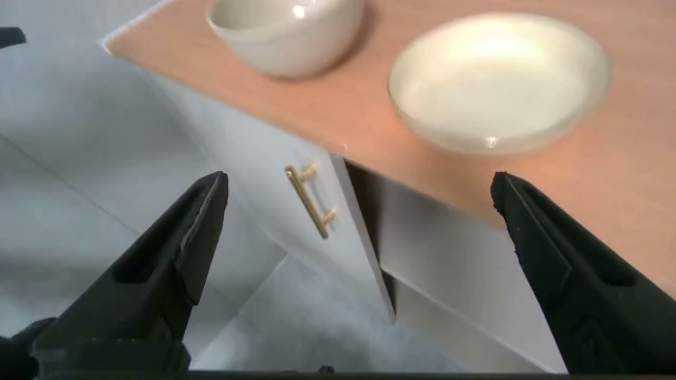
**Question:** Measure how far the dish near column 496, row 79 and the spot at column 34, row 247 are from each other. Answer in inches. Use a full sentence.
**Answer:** The distance from the dish near column 496, row 79 to the spot at column 34, row 247 is 30.0 inches.

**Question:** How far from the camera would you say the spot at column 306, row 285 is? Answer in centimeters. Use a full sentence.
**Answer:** The range from the camera to the spot at column 306, row 285 is 105.6 centimeters.

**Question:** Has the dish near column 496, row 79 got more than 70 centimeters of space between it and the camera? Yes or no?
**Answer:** no

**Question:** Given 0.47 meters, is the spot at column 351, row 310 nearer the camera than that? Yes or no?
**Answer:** no

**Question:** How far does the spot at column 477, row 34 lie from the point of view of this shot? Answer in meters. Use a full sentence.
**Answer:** From where the picture was taken, the spot at column 477, row 34 is about 0.292 meters away.

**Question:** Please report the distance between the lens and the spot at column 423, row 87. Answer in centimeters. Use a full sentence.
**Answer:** The range from the camera to the spot at column 423, row 87 is 28.7 centimeters.

